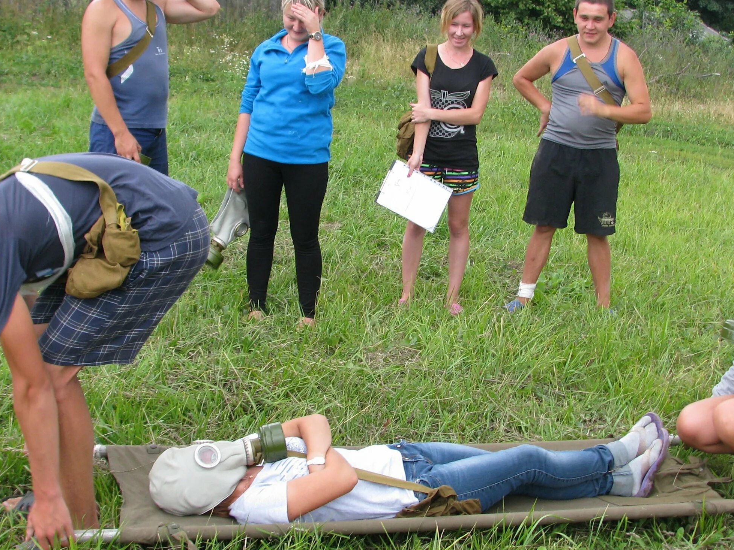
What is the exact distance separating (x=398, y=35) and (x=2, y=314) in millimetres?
14043

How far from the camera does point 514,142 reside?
9.92 meters

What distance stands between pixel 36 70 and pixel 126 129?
8.26m

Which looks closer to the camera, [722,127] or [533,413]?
[533,413]

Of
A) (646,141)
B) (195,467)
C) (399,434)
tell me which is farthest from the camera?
(646,141)

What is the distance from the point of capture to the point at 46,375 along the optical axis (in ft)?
7.72

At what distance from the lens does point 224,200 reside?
4.71m

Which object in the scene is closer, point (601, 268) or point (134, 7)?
point (134, 7)

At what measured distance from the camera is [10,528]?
278 cm

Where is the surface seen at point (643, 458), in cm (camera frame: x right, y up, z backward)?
(118, -79, -346)

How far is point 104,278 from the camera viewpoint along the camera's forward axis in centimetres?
248

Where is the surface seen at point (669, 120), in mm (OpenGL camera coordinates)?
(5451, 2788, -14607)

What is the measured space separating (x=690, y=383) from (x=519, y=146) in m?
5.70

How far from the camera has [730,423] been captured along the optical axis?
10.9 ft

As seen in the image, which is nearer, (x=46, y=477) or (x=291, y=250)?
(x=46, y=477)

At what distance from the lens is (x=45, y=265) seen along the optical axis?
2.45 m

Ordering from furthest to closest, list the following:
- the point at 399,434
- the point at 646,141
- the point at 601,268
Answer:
the point at 646,141, the point at 601,268, the point at 399,434

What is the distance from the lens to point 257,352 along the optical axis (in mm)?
4162

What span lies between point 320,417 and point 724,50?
1917 cm

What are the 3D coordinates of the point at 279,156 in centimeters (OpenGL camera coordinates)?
(-48, 66, -440)

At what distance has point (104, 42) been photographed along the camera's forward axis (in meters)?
4.16

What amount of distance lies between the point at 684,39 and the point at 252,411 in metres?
19.2

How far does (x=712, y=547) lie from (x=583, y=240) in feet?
12.6
